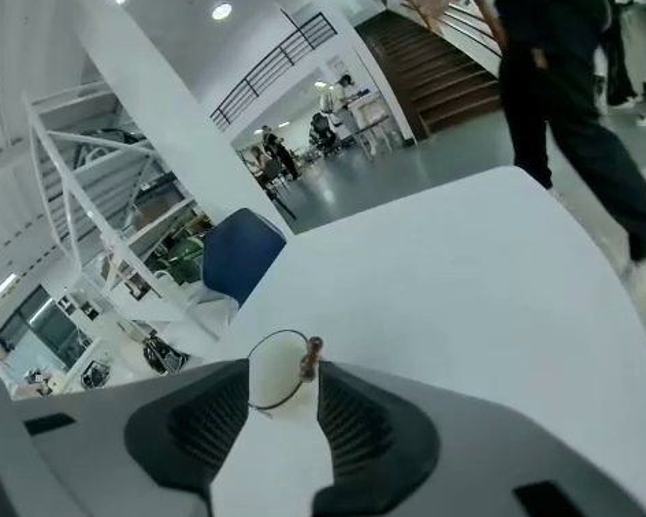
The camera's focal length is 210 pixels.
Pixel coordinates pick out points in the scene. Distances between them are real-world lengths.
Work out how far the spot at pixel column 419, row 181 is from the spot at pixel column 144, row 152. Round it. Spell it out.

six feet

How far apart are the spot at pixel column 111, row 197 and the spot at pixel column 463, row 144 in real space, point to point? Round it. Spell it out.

nine feet

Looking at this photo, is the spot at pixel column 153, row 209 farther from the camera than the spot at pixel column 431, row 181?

no

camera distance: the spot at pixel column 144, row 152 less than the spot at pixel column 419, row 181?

yes

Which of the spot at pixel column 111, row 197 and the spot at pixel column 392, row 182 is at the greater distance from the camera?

the spot at pixel column 392, row 182

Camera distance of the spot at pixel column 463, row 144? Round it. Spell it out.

five feet

